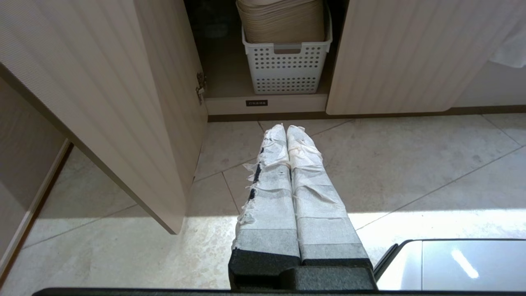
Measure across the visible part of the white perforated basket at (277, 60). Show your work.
Actual size: about 23.4 cm
Edge pixels: (249, 65), (328, 52)
Size in the image = sqrt((328 - 249)^2 + (65 - 52)^2) = 80 px
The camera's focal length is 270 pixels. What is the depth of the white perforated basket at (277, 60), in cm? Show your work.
Distance = focal length * actual size / size in the image = 270 * 23.4 / 80 = 79.0 cm
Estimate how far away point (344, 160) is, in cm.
84.7
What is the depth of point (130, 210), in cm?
78.0
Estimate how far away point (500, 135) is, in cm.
86.7
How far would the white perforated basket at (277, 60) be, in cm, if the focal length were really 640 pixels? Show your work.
Distance = focal length * actual size / size in the image = 640 * 23.4 / 80 = 187.2 cm
